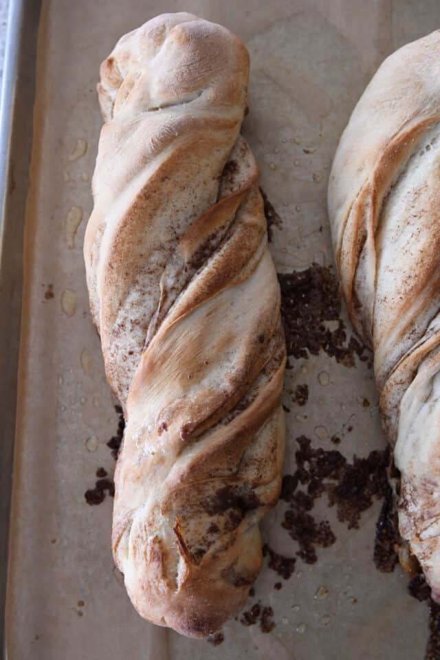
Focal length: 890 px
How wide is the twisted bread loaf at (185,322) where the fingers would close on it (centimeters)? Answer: 8.6 cm
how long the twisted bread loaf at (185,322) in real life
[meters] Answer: 0.290 m
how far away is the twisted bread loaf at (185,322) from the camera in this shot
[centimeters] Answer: 41.1 cm
